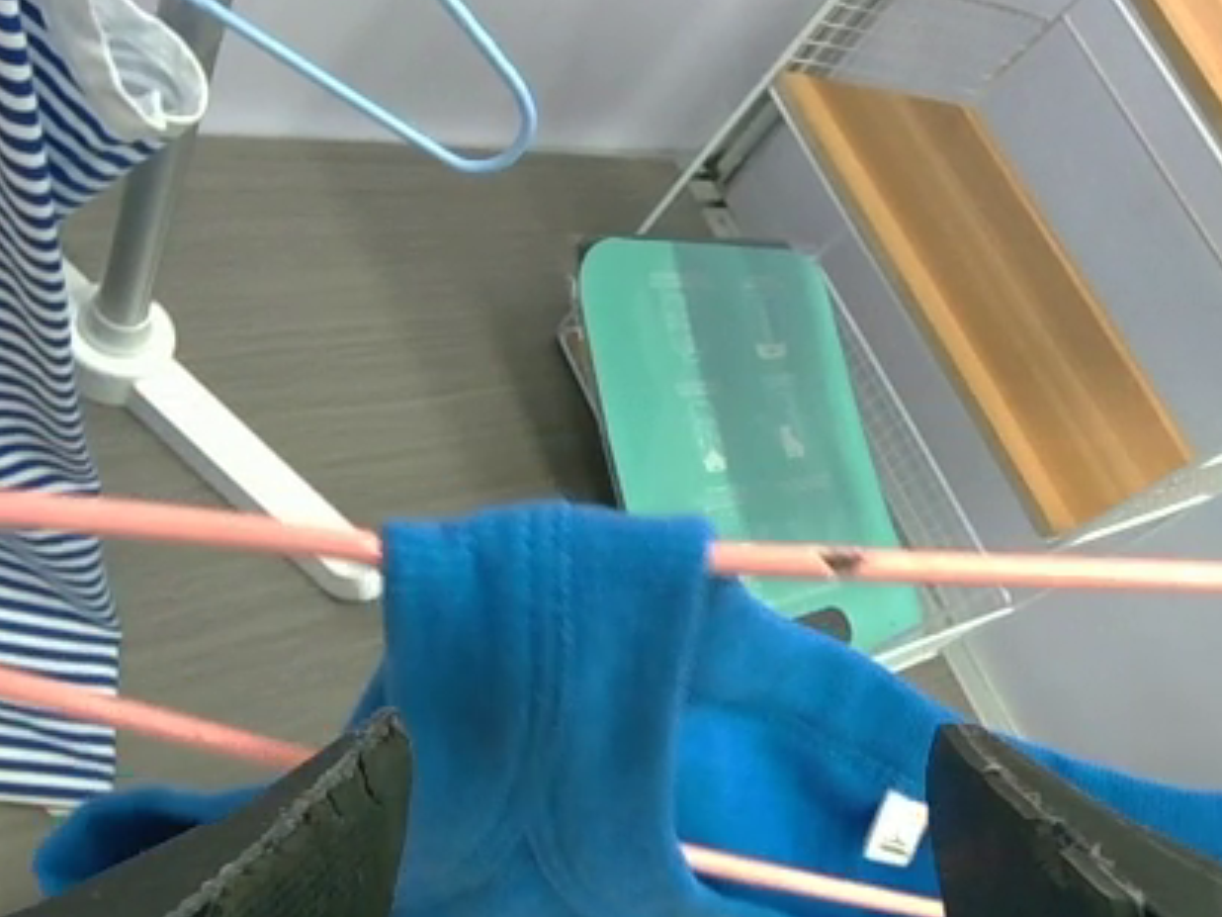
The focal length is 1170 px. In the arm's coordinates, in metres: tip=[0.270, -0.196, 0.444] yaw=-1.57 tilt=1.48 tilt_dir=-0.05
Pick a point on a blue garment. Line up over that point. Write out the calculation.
Blue garment: at (606, 707)
Spot straight below the gripper: (573, 814)
Offset right in the image ≈ -0.005 m (as if seen from straight overhead; perspective puts the point's pixel right of the landing spot)
Offset up in the image ≈ 0.008 m
Image right, in the arm's axes = (cos(yaw), sin(yaw)) = (cos(-1.57), sin(-1.57)) = (0.001, -1.000)
Image up, in the arm's axes = (-sin(yaw), cos(yaw)) = (1.000, 0.001)
Move = offset right × image right + offset up × image up = -0.005 × (0.001, -1.000) + 0.008 × (1.000, 0.001) = (0.008, 0.005) m
Target = tip + move = (0.270, -0.196) + (0.008, 0.005) = (0.278, -0.191) m
Distance to move = √(0.008² + 0.005²) = 0.009 m
Lined up already (within 0.02 m)? 0.009 < 0.02, so yes
